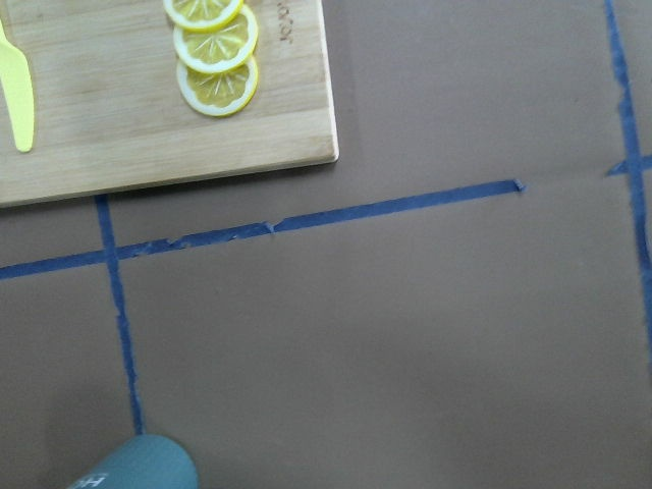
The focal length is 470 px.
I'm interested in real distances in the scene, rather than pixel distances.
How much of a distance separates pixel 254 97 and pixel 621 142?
26.7 cm

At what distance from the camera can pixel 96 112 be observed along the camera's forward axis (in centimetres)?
34.8

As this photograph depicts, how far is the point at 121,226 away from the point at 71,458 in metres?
0.193

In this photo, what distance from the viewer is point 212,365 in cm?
36.7

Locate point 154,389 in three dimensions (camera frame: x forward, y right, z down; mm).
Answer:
(371, -136, 116)

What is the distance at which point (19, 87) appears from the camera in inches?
13.72

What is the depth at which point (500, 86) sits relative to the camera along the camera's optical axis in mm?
343

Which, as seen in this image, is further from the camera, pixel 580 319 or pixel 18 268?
pixel 18 268

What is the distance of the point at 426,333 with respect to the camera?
0.354 meters

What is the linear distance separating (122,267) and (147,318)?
0.145 feet

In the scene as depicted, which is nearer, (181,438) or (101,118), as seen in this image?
(101,118)

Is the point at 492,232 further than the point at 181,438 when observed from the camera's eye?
No

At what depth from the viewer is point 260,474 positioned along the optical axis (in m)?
0.369

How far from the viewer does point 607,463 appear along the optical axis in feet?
1.142

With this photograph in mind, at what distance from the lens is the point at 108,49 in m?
0.345

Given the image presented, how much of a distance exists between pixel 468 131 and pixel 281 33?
0.152 meters

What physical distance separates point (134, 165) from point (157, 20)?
0.106m

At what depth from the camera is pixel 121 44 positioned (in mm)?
344

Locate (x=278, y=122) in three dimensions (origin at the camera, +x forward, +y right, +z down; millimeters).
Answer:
(338, -35, -86)

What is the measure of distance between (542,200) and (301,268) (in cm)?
18.5

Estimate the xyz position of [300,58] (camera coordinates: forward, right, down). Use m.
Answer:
(0.334, -0.019, -0.131)
